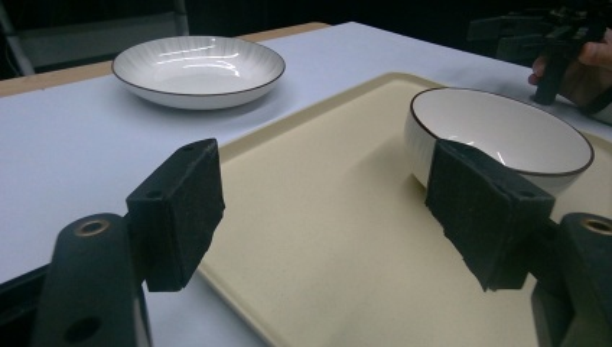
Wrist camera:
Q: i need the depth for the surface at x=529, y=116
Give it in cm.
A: Around 23.9 centimeters.
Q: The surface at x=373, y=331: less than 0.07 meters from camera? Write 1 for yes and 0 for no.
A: 0
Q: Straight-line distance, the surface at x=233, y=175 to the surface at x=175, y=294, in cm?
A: Around 10.1 centimeters.
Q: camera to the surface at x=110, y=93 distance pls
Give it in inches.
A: Around 13.4 inches.
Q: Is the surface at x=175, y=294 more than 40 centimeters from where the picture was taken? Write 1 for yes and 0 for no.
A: 0
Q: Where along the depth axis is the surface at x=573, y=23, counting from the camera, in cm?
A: Around 35.3 centimeters.
